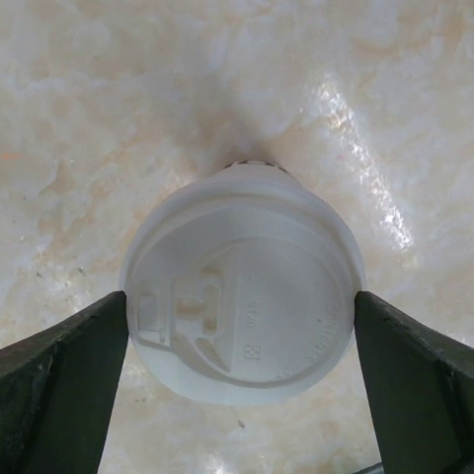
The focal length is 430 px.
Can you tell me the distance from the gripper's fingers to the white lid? 1.7 cm
